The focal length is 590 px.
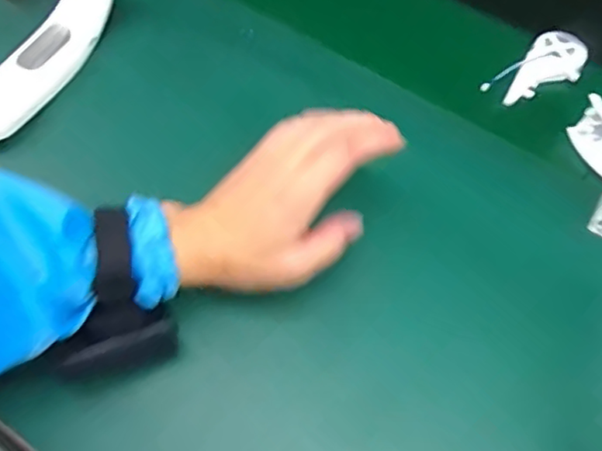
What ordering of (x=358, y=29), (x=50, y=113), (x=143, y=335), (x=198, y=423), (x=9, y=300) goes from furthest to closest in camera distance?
(x=358, y=29), (x=50, y=113), (x=198, y=423), (x=143, y=335), (x=9, y=300)

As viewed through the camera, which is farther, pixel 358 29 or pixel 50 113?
pixel 358 29

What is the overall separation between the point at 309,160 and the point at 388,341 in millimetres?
146

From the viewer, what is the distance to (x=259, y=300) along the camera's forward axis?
41.5 cm

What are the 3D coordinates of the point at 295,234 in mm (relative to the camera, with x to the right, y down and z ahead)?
(-4, 5, 369)

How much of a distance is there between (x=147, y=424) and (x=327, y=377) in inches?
4.98

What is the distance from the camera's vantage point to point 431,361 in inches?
16.62

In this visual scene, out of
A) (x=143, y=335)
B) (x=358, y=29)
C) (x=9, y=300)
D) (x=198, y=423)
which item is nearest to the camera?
(x=9, y=300)

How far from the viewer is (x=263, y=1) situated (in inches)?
42.27

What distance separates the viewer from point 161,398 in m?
0.40

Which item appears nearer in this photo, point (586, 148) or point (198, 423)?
point (198, 423)

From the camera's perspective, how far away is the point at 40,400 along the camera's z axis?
0.38 m

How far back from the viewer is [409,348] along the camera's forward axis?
0.42 metres

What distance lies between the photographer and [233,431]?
411mm

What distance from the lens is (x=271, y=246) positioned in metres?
0.37

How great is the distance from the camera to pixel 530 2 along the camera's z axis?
123.4cm

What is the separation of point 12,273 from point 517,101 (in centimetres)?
42.8

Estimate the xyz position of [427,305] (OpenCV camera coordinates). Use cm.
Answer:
(8.9, 5.6, 42.5)

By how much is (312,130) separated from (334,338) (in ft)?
0.49

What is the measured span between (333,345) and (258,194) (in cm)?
12.8

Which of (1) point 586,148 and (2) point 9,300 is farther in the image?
(1) point 586,148

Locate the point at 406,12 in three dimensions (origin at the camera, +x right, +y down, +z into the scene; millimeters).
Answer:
(199, -404, 1109)

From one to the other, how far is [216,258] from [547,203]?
0.27 meters
